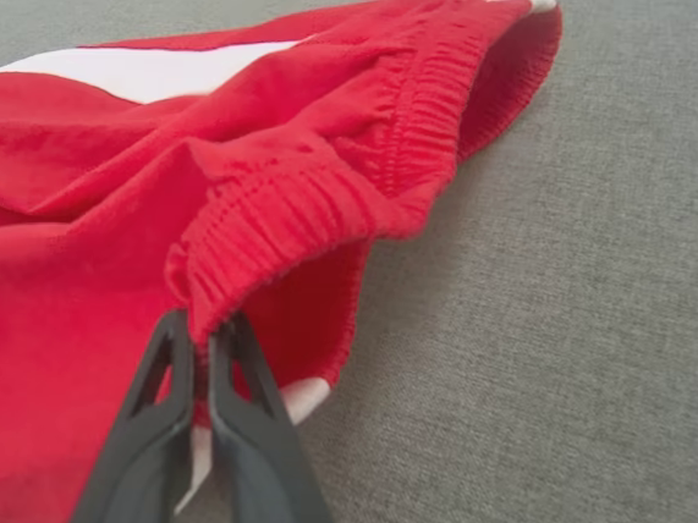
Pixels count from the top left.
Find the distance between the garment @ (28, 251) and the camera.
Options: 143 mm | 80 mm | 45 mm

143 mm

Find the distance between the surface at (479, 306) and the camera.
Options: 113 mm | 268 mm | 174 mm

174 mm

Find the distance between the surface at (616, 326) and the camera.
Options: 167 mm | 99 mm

167 mm

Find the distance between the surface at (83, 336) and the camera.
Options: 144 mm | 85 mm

144 mm

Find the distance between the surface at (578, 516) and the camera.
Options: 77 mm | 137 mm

137 mm

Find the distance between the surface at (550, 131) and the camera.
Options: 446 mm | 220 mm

220 mm

